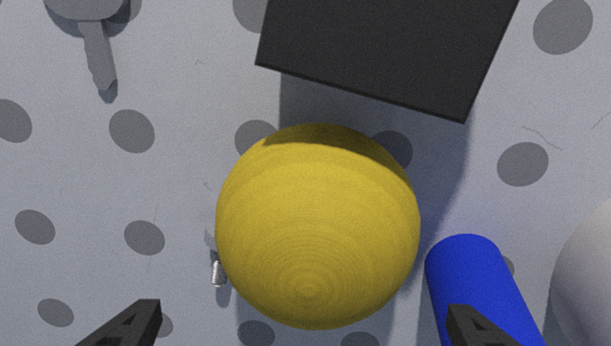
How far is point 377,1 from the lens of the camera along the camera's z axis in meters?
0.087

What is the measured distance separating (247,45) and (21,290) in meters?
0.142

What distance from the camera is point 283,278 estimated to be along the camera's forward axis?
10.5cm

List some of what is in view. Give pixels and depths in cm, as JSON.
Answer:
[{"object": "key", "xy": [93, 33], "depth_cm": 13.8}, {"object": "cylinder", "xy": [478, 285], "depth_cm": 13.6}, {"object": "ball", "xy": [317, 226], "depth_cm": 10.2}]

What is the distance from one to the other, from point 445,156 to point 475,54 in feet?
0.204

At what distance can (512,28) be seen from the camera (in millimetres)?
130

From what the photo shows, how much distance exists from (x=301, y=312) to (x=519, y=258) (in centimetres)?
9.3

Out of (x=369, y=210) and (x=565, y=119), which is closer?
(x=369, y=210)

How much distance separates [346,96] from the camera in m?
0.143

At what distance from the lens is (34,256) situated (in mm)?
182

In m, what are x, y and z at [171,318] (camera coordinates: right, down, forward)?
(-0.055, 0.060, 0.190)

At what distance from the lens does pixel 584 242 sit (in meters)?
0.149

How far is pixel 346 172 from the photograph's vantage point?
0.350 ft

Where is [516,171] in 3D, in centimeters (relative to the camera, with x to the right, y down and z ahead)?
(6.8, 0.0, 14.8)

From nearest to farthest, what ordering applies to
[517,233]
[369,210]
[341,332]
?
1. [369,210]
2. [517,233]
3. [341,332]

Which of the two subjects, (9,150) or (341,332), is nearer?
(9,150)

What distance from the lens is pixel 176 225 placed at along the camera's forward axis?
16.9cm

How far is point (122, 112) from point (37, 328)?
0.372ft
